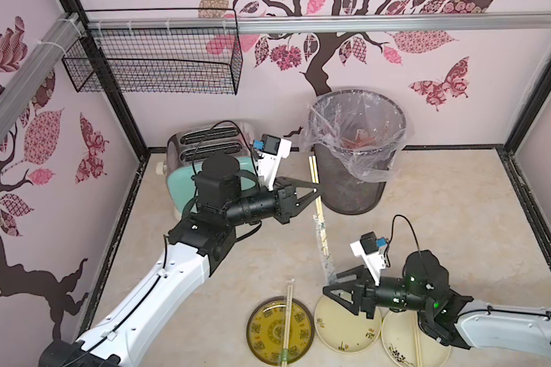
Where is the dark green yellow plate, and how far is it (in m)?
(266, 323), 0.883 m
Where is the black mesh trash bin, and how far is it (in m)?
(356, 135), 1.094 m
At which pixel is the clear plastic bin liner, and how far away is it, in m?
(365, 129), 1.070 m
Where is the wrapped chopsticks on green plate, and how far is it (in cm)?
(289, 307), 88.4 cm
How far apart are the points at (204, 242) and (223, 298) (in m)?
0.416
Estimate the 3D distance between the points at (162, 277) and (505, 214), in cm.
93.5
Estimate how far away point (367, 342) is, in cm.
84.8
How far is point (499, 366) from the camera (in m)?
0.827
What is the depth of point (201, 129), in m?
1.005
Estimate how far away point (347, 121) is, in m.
1.053
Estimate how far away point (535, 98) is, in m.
1.113
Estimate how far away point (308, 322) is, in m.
0.876
